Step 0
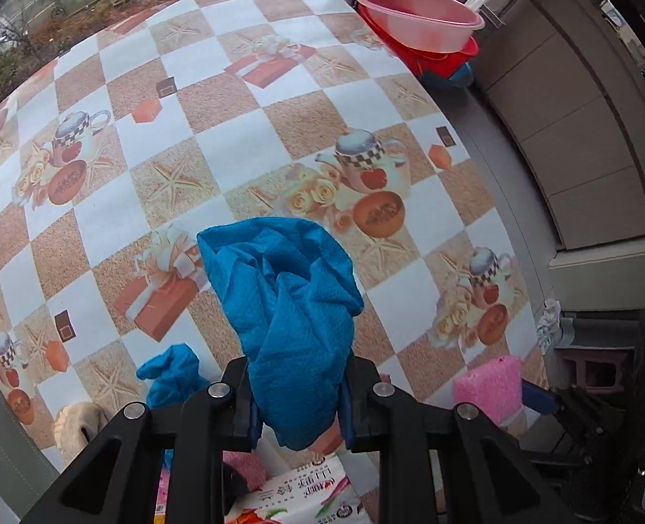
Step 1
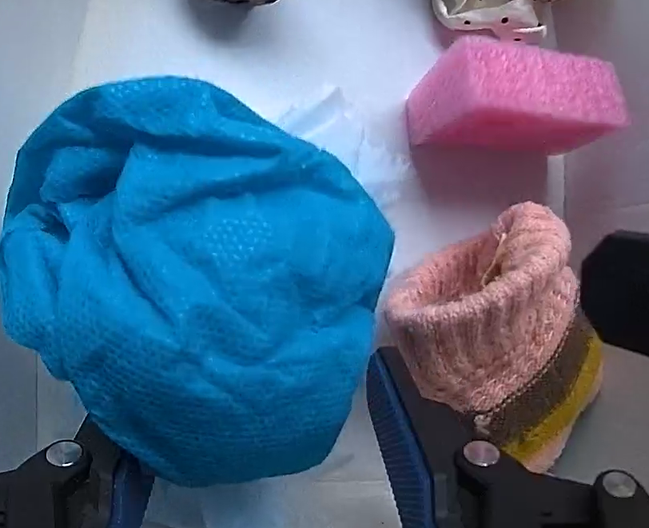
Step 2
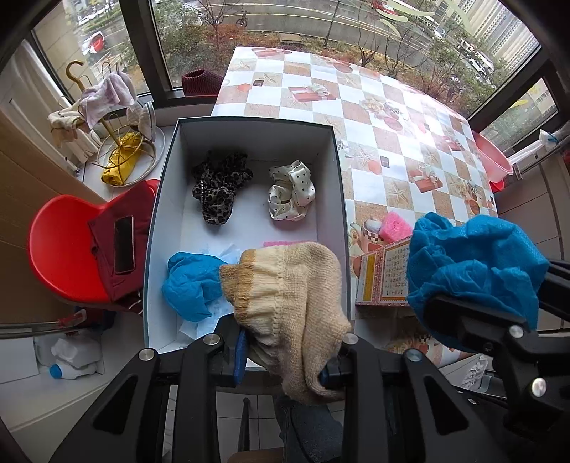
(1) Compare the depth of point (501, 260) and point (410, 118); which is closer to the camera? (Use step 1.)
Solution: Point (501, 260)
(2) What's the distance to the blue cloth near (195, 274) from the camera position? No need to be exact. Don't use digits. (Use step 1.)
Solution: Seven centimetres
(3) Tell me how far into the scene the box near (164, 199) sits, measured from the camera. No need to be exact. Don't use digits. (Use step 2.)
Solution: Twenty-two centimetres
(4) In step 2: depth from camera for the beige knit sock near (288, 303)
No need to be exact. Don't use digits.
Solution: Eight centimetres
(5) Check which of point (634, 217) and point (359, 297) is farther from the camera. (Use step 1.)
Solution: Point (634, 217)
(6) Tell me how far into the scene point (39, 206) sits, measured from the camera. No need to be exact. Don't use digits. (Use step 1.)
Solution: Eight centimetres
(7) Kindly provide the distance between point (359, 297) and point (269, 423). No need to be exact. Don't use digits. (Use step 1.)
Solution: Three centimetres
